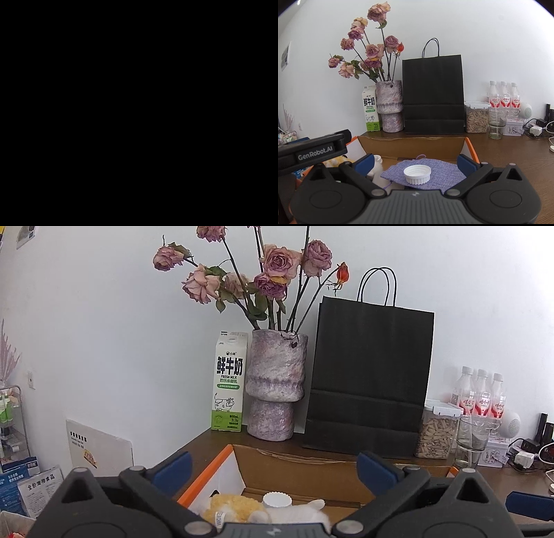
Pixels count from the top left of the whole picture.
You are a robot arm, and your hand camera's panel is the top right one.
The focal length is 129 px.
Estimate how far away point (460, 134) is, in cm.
52.2
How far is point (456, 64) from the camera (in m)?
0.444
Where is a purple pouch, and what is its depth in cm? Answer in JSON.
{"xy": [441, 169], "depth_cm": 21.4}
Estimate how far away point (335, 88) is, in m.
0.750
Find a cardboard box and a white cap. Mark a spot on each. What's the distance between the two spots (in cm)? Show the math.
Cardboard box: at (412, 146), depth ≈ 35.1 cm
White cap: at (417, 174), depth ≈ 18.0 cm
Gap across the image ≈ 1.8 cm
Depth gap = 35.1 − 18.0 = 17.1 cm
Straight-line distance = √(gap across the image² + depth gap²) = √(1.8² + 17.1²) = 17.2 cm
